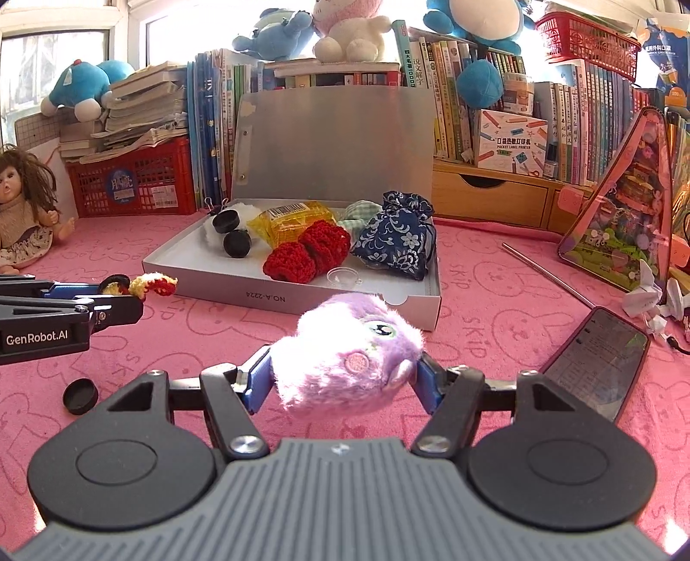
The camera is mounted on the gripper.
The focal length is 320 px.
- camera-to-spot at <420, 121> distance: 42 cm
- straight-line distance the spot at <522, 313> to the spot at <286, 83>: 48 cm
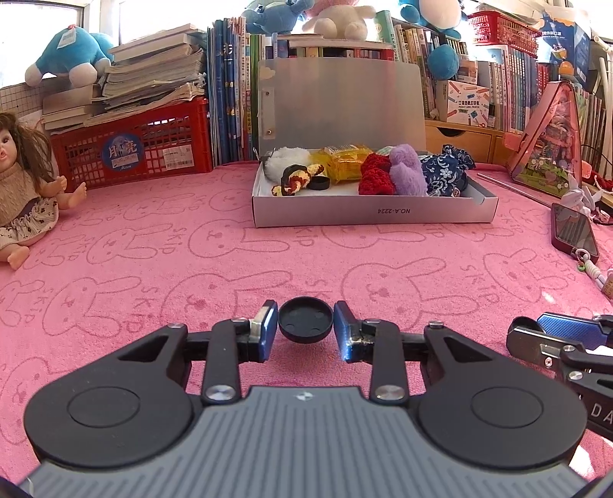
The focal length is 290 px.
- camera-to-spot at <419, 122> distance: 49 cm
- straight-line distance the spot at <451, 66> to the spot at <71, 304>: 72 cm
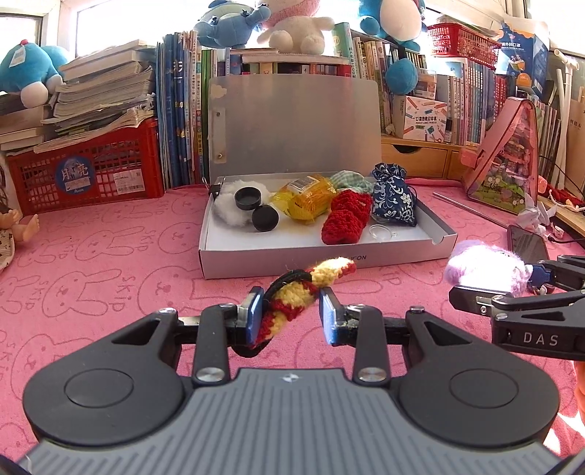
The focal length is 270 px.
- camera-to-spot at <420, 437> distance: 4 cm
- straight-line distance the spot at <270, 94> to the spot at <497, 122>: 49 cm
